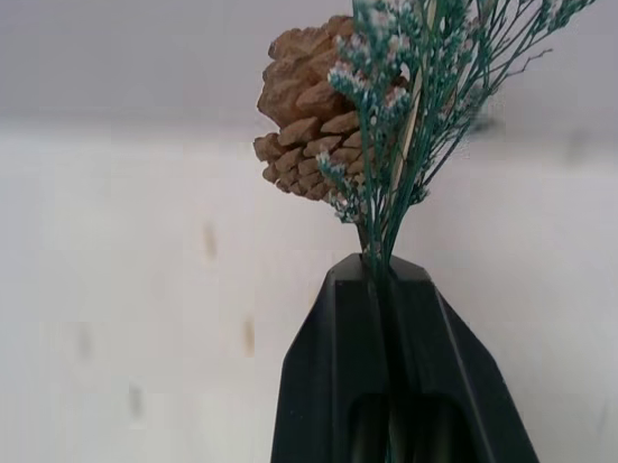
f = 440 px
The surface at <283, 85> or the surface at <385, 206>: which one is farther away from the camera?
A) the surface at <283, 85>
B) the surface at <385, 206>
A
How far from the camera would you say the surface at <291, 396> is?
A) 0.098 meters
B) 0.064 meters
B
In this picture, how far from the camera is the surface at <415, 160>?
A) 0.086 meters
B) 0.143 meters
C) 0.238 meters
A
